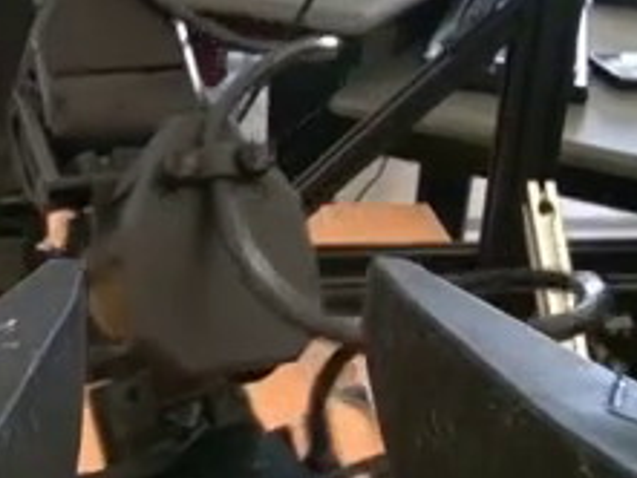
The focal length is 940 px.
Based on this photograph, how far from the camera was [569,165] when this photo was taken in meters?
0.850

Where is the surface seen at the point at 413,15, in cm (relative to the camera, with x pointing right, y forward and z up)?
(9.5, 99.2, 23.4)

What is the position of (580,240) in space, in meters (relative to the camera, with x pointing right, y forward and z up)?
(0.204, 0.804, 0.001)

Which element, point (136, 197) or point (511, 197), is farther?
point (511, 197)

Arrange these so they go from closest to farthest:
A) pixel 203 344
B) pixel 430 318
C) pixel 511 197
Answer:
pixel 430 318
pixel 203 344
pixel 511 197

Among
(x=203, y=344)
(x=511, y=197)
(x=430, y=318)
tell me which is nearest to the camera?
(x=430, y=318)

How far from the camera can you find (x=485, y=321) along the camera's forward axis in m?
0.093

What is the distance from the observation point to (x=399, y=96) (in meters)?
0.646

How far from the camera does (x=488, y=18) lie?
2.049ft

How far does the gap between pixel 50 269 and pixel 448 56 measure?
565mm

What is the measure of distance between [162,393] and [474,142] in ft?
1.982

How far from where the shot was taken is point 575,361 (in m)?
0.085

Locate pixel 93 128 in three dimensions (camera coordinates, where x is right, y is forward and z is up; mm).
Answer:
(-82, 332, 40)

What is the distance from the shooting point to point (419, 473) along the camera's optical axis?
0.096 metres

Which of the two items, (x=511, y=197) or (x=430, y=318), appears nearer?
(x=430, y=318)

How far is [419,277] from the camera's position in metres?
0.104

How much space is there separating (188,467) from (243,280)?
0.227ft

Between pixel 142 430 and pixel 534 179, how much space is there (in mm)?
427

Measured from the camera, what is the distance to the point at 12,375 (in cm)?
7.3

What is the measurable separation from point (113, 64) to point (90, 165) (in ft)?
0.148

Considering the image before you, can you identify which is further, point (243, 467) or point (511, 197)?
point (511, 197)

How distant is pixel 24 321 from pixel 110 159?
252 mm

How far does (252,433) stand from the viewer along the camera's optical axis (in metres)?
0.318
